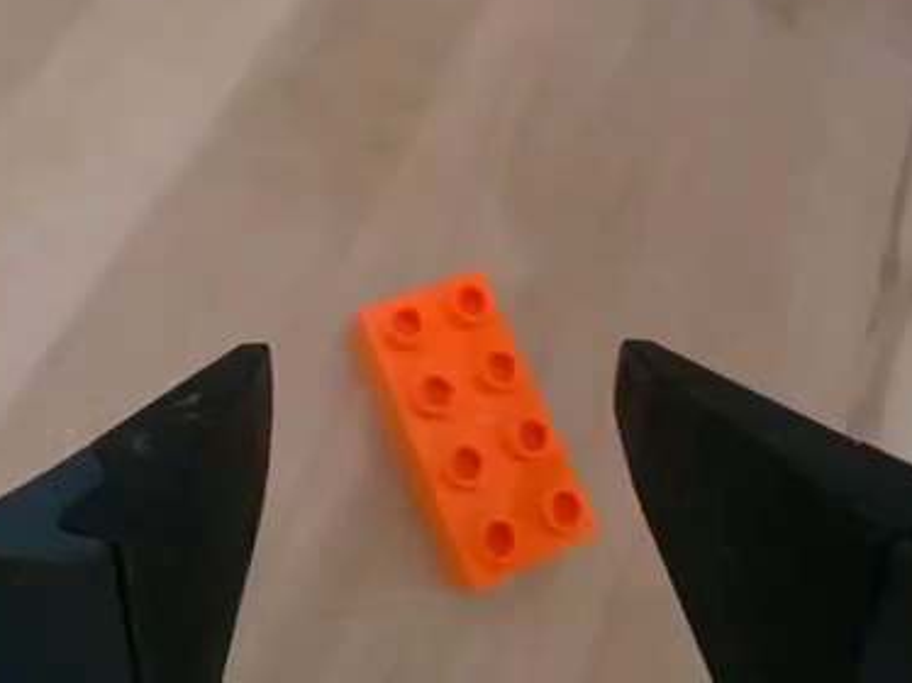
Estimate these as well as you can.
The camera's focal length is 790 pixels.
The range from the camera to the orange block at pixel (496, 486) is 6.4 in.
The breadth of the orange block at pixel (496, 486) is about 1.3 in.
The longest side of the orange block at pixel (496, 486) is approximately 2.4 in.
